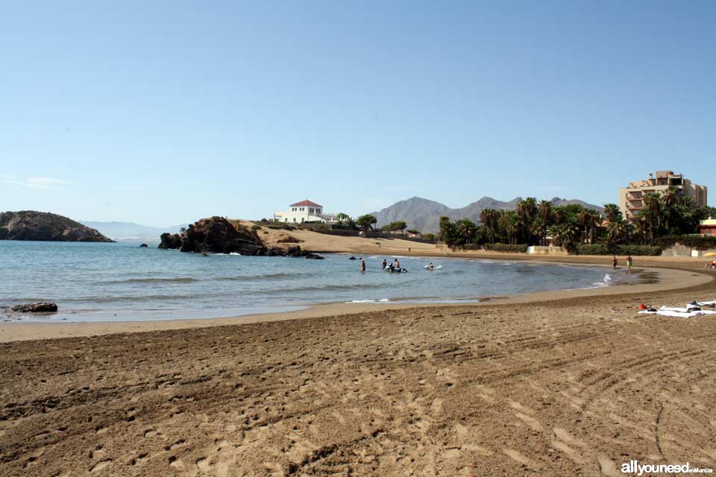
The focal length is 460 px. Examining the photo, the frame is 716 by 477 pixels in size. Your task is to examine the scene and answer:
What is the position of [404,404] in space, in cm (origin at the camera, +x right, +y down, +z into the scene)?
(62, 222, 620)

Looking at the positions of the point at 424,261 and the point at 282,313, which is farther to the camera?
the point at 424,261

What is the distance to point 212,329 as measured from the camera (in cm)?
1240

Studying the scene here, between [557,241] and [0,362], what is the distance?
78.3 m

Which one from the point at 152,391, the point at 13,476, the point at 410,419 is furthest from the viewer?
the point at 152,391

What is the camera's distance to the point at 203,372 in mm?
7824

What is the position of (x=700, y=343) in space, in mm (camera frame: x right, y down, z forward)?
(7216, 2222, 9734)

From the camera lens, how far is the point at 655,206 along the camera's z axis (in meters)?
68.2

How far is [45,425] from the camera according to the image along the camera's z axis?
18.0 ft

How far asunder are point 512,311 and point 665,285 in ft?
61.8

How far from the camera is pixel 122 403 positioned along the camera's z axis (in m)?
6.27

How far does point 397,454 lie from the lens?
4.78 metres

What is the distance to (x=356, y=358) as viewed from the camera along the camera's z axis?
8.77 meters

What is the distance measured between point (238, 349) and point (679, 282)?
32.2m

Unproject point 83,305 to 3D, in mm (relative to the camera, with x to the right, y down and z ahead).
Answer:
(-11054, 2685, 18594)

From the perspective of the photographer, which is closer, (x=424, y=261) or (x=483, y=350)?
(x=483, y=350)

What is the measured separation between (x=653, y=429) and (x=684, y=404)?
3.96ft

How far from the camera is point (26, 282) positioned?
90.9 feet

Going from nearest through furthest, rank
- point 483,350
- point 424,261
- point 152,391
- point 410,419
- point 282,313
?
point 410,419
point 152,391
point 483,350
point 282,313
point 424,261

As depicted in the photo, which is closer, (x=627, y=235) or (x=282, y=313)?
(x=282, y=313)

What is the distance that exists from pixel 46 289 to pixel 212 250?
56336 millimetres

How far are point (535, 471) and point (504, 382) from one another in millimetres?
2745

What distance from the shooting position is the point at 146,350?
950cm
